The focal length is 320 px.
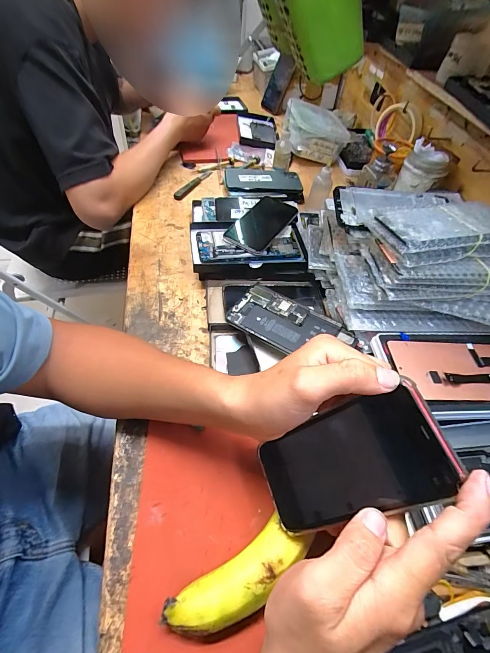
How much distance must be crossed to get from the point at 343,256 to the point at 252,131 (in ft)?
1.883

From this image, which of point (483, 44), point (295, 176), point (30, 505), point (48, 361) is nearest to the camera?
point (48, 361)

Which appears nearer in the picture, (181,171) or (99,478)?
(99,478)

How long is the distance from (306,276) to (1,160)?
0.568 m

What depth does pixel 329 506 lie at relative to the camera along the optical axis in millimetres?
238

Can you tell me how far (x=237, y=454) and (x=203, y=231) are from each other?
1.081ft

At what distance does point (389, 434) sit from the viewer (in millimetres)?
213

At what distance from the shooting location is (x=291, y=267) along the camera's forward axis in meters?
0.480

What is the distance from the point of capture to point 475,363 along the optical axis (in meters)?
0.354

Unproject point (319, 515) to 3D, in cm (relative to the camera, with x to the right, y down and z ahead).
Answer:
(5.7, 14.5, 24.2)

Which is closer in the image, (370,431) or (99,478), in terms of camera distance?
(370,431)

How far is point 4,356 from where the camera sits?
288 millimetres

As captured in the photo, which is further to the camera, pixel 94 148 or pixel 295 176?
pixel 295 176

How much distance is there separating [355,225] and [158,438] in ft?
1.104

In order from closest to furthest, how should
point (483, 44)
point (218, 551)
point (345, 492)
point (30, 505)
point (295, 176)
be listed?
point (345, 492) < point (218, 551) < point (30, 505) < point (483, 44) < point (295, 176)

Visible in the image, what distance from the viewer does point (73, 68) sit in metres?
0.460

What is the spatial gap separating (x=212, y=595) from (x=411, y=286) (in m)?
0.333

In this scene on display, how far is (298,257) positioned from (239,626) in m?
0.425

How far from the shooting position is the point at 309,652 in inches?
6.78

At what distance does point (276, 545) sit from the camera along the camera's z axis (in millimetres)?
259

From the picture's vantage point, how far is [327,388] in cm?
20.3

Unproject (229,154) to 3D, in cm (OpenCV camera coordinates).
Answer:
(-3.4, -38.4, 70.6)

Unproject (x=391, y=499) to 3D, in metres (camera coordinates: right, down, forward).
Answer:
(0.095, 0.113, 0.207)
